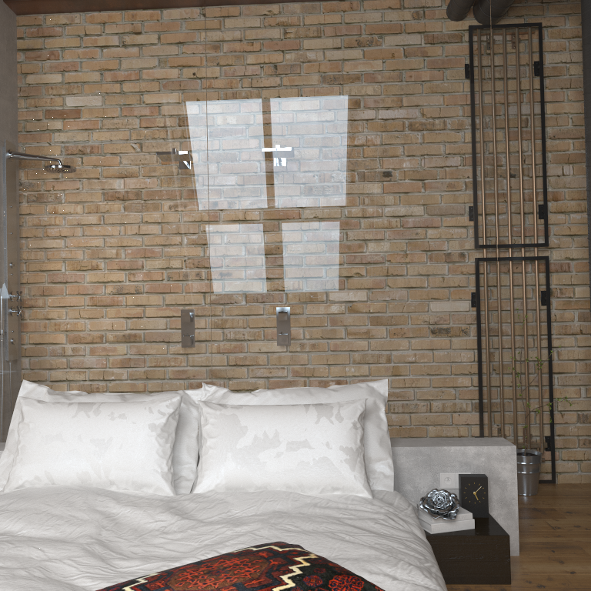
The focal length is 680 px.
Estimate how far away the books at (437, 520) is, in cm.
292.5
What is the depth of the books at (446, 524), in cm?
292.4
